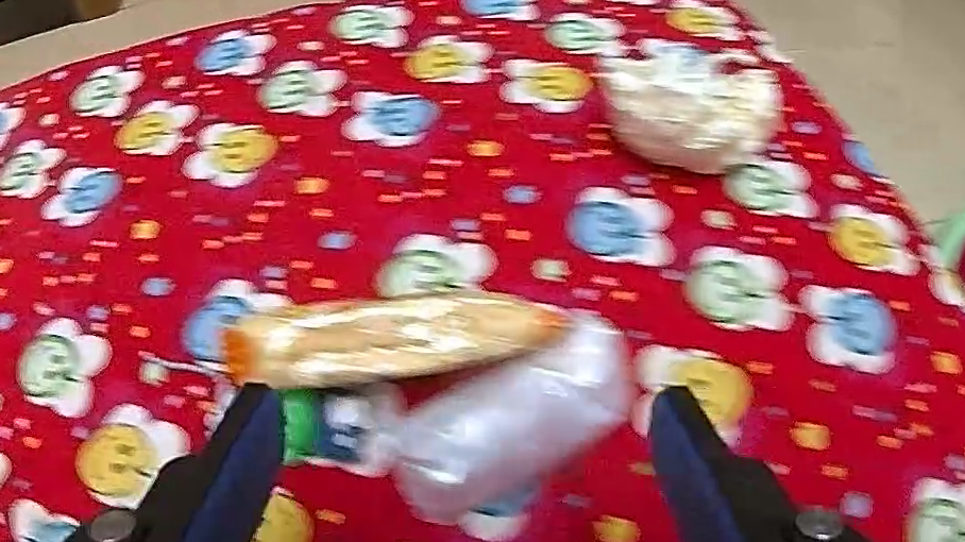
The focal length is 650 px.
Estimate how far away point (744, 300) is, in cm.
22.2
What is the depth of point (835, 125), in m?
0.285
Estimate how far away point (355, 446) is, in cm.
18.7
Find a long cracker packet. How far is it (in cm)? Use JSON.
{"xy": [350, 339], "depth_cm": 17.4}
